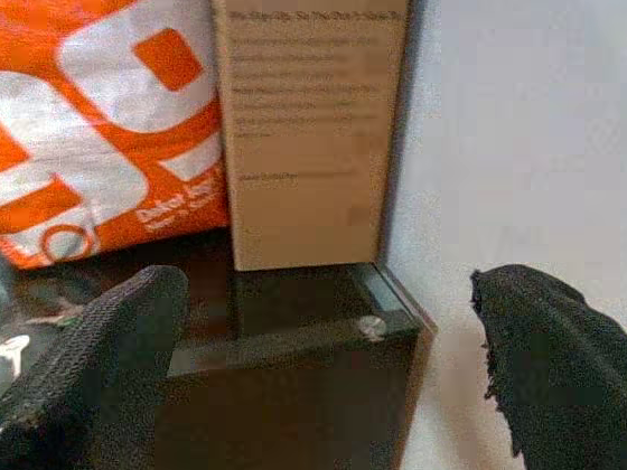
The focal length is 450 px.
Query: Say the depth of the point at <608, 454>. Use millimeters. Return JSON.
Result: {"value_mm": 64}
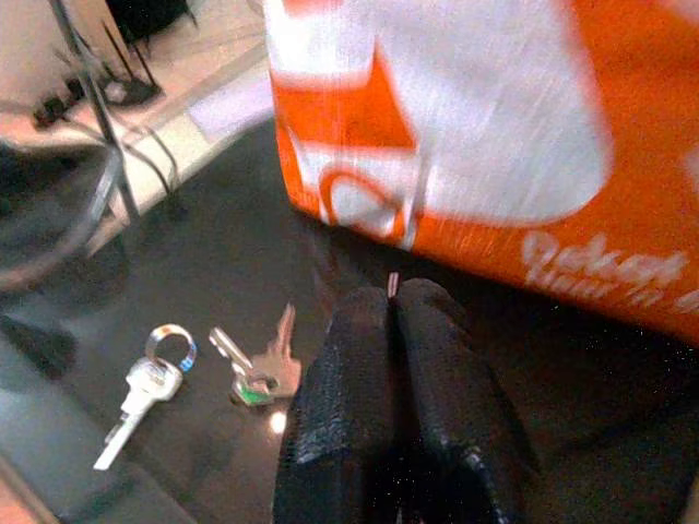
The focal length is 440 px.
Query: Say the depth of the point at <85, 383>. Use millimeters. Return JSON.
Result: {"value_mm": 215}
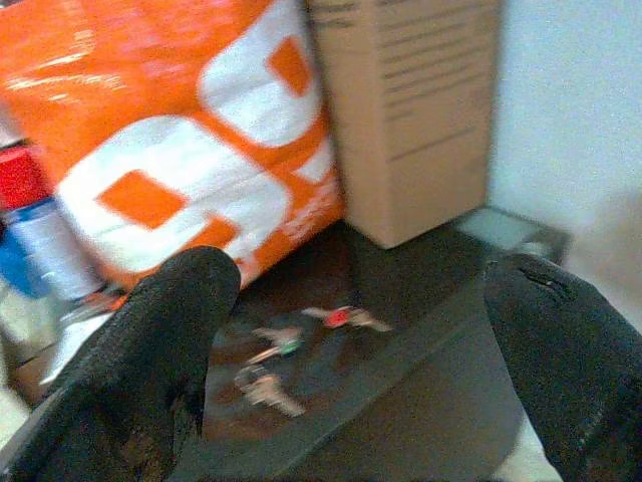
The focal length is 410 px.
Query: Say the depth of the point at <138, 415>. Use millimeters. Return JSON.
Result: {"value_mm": 62}
